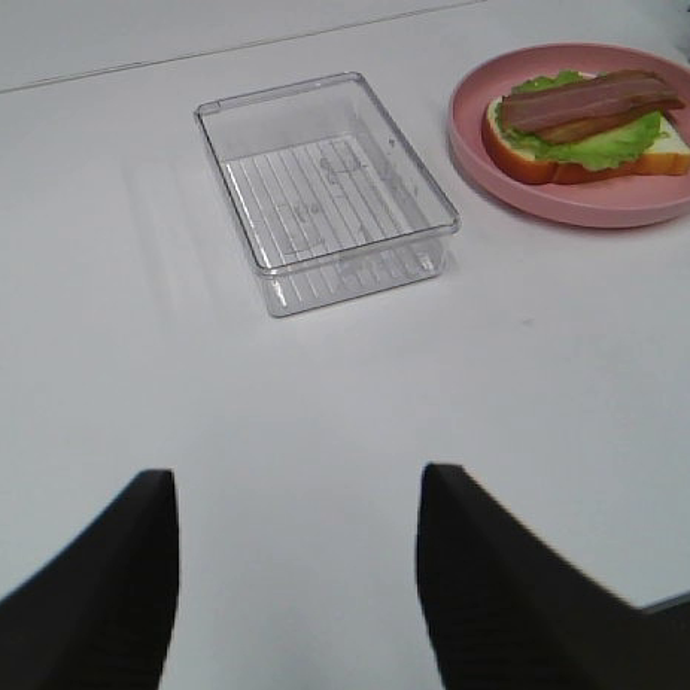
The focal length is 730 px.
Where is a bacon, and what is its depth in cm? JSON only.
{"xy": [570, 112], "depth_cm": 54.6}
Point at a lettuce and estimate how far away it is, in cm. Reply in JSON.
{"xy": [619, 145], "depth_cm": 53.4}
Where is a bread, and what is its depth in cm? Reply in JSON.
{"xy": [669, 155], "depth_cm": 53.0}
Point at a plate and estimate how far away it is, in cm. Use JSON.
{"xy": [622, 201], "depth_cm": 52.6}
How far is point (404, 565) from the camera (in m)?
0.365
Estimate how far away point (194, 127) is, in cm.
61.9
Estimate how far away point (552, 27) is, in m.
0.698
